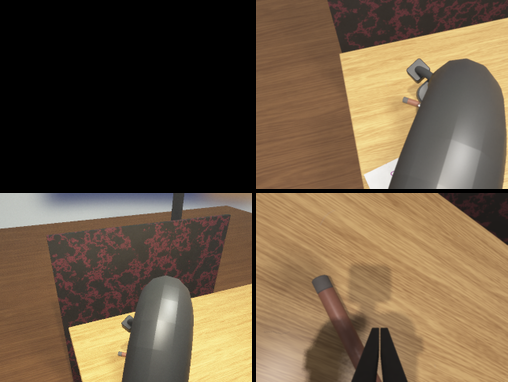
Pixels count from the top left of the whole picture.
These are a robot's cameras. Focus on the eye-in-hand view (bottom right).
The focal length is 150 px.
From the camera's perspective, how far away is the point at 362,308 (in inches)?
5.58

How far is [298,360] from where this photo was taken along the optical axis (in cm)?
11.6

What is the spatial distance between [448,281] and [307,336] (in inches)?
6.26

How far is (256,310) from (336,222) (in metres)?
0.104

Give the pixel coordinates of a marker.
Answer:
(339, 319)

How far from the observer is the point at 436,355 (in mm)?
155

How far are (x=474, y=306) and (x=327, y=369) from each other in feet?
0.575

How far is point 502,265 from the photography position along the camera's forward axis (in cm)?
22.8

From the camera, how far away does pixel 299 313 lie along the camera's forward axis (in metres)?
0.124

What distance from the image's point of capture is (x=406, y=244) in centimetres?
17.7

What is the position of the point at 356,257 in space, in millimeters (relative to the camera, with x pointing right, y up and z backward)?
(-25, 30, -152)

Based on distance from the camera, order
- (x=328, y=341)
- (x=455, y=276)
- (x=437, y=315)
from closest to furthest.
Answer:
(x=328, y=341), (x=437, y=315), (x=455, y=276)

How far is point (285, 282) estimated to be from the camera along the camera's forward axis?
12.6cm

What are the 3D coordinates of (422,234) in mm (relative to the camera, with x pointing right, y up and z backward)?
(51, 65, -189)

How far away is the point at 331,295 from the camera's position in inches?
4.80

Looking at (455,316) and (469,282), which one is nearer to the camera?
(455,316)

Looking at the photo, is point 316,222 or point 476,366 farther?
point 476,366

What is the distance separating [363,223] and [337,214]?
0.090 ft
